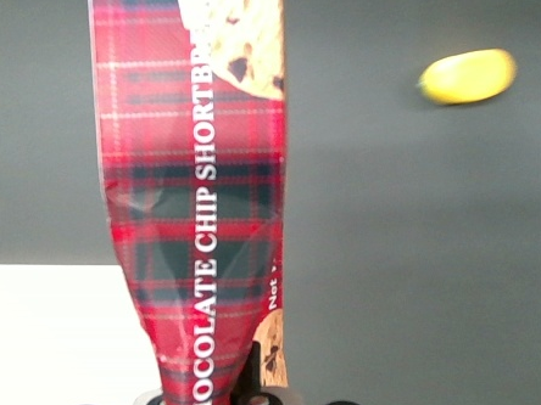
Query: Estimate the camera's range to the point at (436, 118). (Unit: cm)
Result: 49.5 centimeters
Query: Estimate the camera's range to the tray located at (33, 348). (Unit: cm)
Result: 57.6 centimeters
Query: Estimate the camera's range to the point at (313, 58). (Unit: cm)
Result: 49.1 centimeters
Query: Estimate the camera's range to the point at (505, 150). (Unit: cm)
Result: 49.5 centimeters
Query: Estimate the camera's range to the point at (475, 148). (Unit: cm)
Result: 49.6 centimeters
